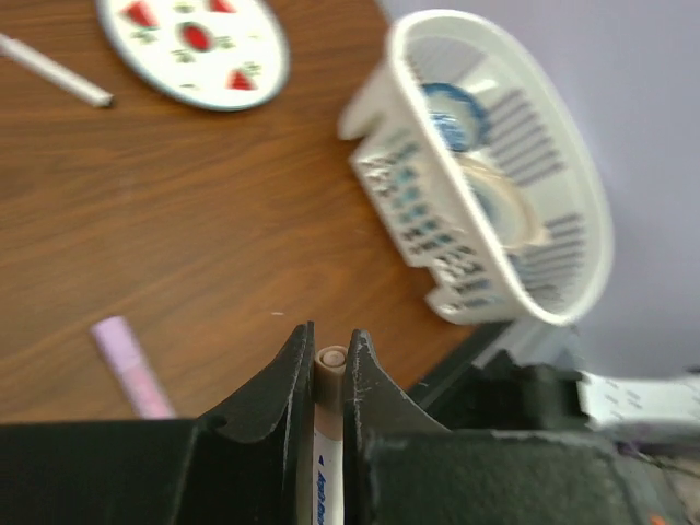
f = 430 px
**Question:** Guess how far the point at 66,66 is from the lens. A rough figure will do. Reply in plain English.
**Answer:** Around 410 millimetres.

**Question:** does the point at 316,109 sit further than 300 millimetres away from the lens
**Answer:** Yes.

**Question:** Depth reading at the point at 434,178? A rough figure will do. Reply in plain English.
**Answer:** 472 millimetres or so.

